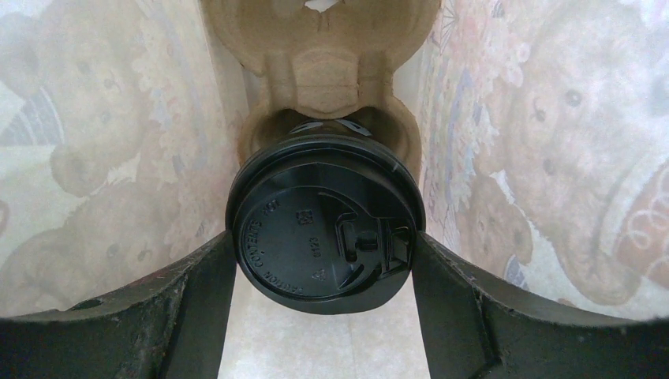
the spot at (x=251, y=260) depth (from camera): 14.1 cm.
camera-to-spot at (x=91, y=317) distance: 6.0 cm.
the spot at (x=160, y=328) camera distance: 7.7 cm.
range to the spot at (x=411, y=236): 13.8 cm.
the spot at (x=294, y=294) camera depth: 14.5 cm.
the spot at (x=379, y=270) camera distance: 14.1 cm.
